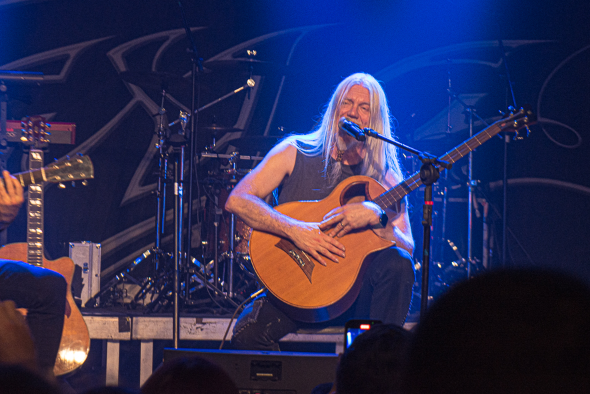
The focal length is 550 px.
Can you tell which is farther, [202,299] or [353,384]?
[202,299]

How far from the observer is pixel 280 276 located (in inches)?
145

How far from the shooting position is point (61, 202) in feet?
22.8

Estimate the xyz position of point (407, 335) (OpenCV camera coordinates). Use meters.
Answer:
(0.29, 0.36, 1.41)

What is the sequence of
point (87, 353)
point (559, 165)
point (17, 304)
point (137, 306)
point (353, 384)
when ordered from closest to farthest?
point (353, 384) → point (17, 304) → point (87, 353) → point (137, 306) → point (559, 165)

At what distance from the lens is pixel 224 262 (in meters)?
6.41

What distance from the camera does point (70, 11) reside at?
7.02 metres

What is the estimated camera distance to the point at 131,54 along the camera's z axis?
7216mm

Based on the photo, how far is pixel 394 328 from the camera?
4.79ft

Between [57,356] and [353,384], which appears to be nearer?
[353,384]

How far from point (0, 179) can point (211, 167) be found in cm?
373

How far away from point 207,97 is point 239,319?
4279mm

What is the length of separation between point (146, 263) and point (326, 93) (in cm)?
328

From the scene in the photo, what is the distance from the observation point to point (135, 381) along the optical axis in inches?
201

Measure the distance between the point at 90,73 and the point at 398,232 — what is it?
503cm

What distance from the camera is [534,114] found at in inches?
146

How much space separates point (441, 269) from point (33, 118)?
182 inches

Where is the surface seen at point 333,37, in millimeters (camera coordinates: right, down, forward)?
(525, -2158, 7428)

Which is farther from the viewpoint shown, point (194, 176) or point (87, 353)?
point (194, 176)

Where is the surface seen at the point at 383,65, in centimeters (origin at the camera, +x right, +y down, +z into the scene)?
(120, -180, 748)

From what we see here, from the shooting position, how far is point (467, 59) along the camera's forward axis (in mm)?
7303

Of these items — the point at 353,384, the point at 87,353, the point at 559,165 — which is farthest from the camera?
the point at 559,165

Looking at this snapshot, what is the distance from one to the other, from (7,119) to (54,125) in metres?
0.59
